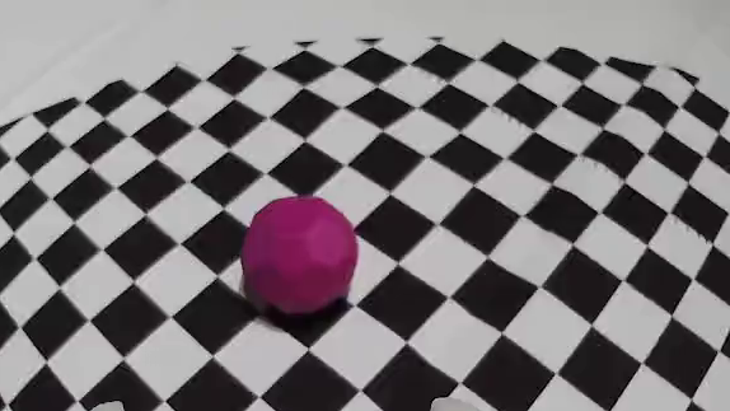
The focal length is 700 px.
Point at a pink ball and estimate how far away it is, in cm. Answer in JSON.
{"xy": [299, 255], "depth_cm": 18.5}
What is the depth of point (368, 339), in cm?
20.4
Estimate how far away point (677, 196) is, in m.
0.231
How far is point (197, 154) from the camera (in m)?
0.247
